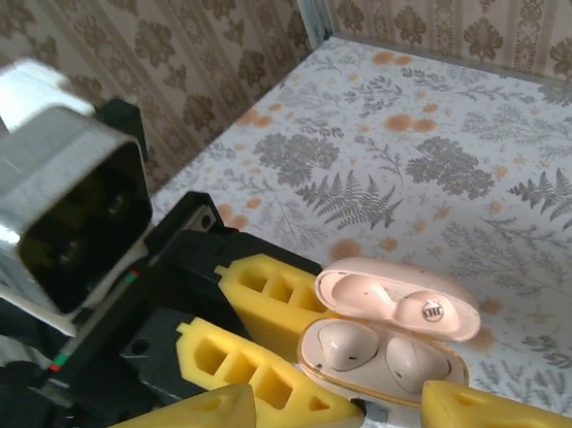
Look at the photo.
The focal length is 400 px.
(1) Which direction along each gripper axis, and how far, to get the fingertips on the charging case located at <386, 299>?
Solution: Right by 0.016 m, up by 0.002 m, forward by 0.041 m.
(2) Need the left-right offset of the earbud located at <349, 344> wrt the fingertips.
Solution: Right by 0.004 m.
